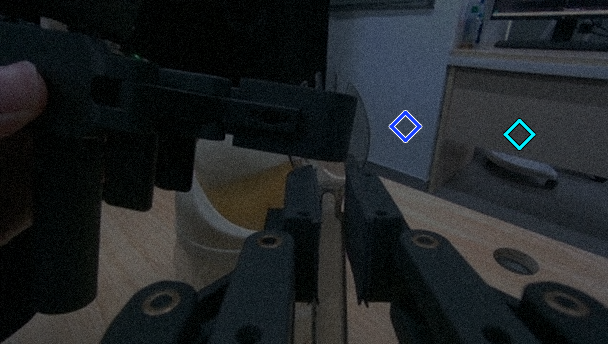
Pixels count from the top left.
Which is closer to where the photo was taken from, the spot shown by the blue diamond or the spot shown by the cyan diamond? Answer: The spot shown by the cyan diamond.
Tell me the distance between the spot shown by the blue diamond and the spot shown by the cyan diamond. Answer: 0.51 metres.
